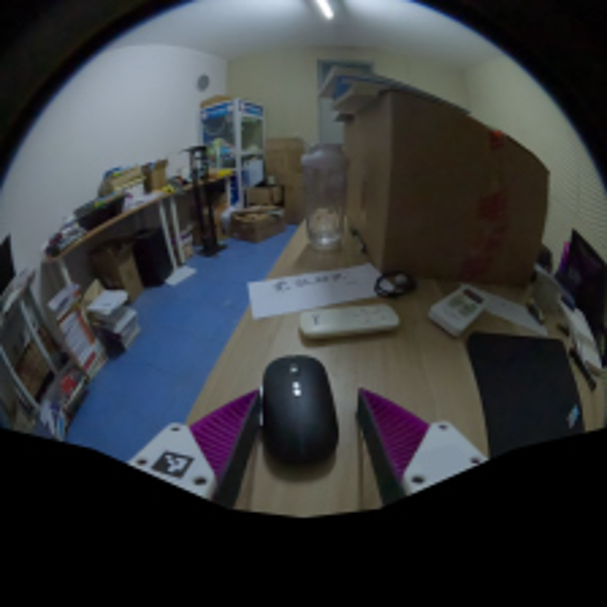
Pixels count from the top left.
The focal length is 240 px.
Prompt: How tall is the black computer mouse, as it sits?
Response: About 41 mm.

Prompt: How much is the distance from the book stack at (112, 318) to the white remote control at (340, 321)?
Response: About 1413 mm.

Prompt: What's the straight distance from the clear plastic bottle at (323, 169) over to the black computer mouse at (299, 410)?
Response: About 378 mm.

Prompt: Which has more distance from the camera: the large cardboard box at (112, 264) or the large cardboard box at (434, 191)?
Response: The large cardboard box at (112, 264).

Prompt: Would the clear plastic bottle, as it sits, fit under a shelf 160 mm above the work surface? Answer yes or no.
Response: No.

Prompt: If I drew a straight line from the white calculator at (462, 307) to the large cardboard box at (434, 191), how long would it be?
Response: About 175 mm.

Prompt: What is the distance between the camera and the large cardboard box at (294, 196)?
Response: About 2871 mm.

